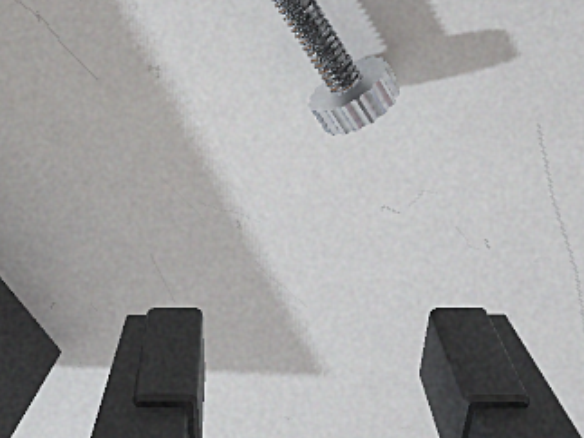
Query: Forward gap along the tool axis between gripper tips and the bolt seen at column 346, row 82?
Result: 1.3 in
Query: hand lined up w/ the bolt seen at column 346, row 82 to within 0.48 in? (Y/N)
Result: N
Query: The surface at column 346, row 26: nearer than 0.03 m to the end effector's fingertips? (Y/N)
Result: N
